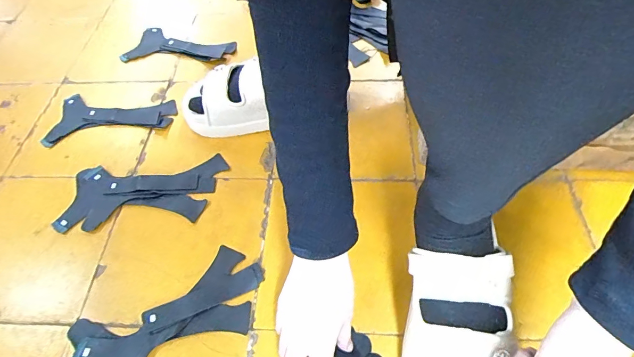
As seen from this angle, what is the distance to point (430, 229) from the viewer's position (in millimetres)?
377

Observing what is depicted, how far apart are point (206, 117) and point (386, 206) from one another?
28.7cm

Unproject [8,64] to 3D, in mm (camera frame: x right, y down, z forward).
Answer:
(-602, -222, 735)

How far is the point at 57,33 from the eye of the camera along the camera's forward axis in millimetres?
831

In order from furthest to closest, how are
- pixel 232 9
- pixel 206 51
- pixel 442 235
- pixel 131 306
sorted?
1. pixel 232 9
2. pixel 206 51
3. pixel 131 306
4. pixel 442 235

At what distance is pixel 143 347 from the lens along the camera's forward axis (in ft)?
1.36

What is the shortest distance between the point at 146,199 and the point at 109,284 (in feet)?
0.38

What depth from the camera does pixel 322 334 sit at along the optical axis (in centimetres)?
35.8

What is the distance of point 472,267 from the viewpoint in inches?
14.26

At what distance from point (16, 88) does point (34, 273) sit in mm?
391

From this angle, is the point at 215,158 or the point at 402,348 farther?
the point at 215,158

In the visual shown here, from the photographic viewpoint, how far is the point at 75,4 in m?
0.91

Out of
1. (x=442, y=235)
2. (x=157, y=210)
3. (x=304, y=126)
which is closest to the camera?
(x=304, y=126)

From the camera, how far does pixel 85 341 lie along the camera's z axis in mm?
422

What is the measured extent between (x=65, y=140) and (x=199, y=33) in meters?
0.32

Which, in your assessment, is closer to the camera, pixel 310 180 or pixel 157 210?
pixel 310 180

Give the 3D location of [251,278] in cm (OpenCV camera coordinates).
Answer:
(-7.8, 11.9, 45.7)

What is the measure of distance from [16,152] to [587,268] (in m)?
0.74

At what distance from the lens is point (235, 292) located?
1.474ft

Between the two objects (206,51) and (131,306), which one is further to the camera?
(206,51)

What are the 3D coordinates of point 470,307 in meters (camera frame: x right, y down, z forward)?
(0.143, 0.119, 0.355)

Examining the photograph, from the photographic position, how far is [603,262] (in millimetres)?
267

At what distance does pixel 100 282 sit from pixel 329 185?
1.082 feet
